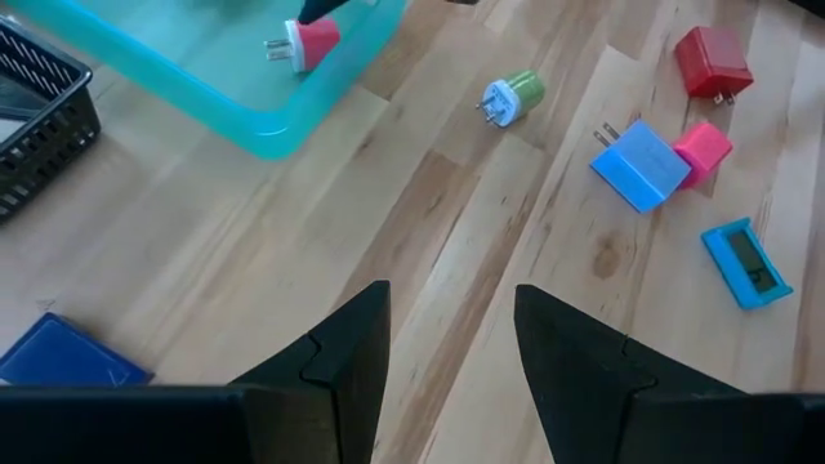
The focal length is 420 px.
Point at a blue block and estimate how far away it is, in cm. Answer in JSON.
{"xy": [640, 165], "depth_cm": 30.4}
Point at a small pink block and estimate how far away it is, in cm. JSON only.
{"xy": [703, 147], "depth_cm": 31.4}
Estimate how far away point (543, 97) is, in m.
0.319
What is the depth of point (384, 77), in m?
0.323
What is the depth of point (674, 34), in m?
0.404
